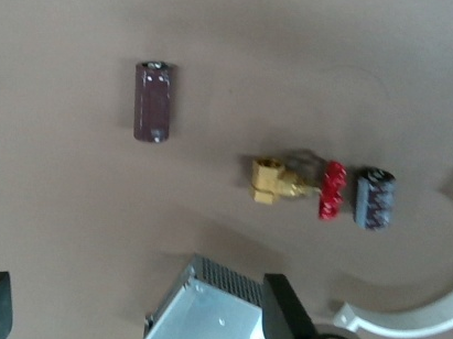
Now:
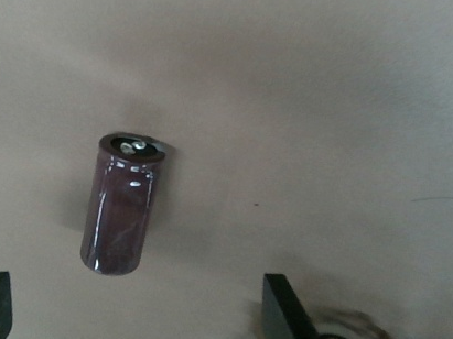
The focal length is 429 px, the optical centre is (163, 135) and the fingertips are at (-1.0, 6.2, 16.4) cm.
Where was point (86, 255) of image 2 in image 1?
[137, 133]
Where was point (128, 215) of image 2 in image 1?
[159, 104]
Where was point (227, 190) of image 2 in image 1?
[213, 85]
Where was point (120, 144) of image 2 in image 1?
[147, 65]
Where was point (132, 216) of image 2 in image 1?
[161, 105]
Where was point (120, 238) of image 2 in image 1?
[156, 119]
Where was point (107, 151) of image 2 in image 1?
[141, 69]
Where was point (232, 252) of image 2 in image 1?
[222, 123]
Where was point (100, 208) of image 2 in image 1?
[141, 101]
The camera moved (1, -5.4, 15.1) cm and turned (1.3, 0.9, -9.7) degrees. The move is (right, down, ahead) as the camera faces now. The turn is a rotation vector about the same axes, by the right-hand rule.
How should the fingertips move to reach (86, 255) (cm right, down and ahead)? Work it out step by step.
Match in image 1: (137, 133)
Lens distortion: small
Corrected for the turn = (137, 133) rotated by (-1.3, -0.9, 9.7) degrees = (130, 138)
Disparity in y = 138 - 255 = -117 px
Pixels from centre = 138 - 135 = 3 px
Depth = (focal length * move down - pixels from centre * move ahead) / disparity = (429 * (-5.4) - 3 * 15.1) / (-117) = (-2316.6 - 45.3) / (-117) = -2361.9 / (-117) = 20.2 cm
Right of the camera = (x - centre x) * depth / focal length = (86 - 163) * 20.2 / 429 = -3.6 cm
Down from the camera = (y - centre y) * depth / focal length = (255 - 135) * 20.2 / 429 = 5.7 cm
Offset = (right, down, depth) - fingertips = (-3.6, 5.7, 20.2) - (-1.0, 6.2, 16.4) = (-2.6, -0.5, 3.8) cm
Would the fingertips close on that exact spot? no
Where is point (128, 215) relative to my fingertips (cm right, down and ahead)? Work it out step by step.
Match in image 1: (159, 104)
Lens distortion: small
Corrected for the turn = (159, 104) rotated by (-1.3, -0.9, 9.7) degrees = (157, 113)
Disparity in y = 113 - 215 = -102 px
Pixels from centre = 113 - 135 = -22 px
Depth = (focal length * move down - pixels from centre * move ahead) / disparity = (429 * (-5.4) - (-22) * 15.1) / (-102) = (-2316.6 - (-332.2)) / (-102) = -1984.4 / (-102) = 19.5 cm
Right of the camera = (x - centre x) * depth / focal length = (128 - 163) * 19.5 / 429 = -1.6 cm
Down from the camera = (y - centre y) * depth / focal length = (215 - 135) * 19.5 / 429 = 3.6 cm
Offset = (right, down, depth) - fingertips = (-1.6, 3.6, 19.5) - (-1.0, 6.2, 16.4) = (-0.6, -2.6, 3.1) cm
Would the fingertips close on that exact spot? no
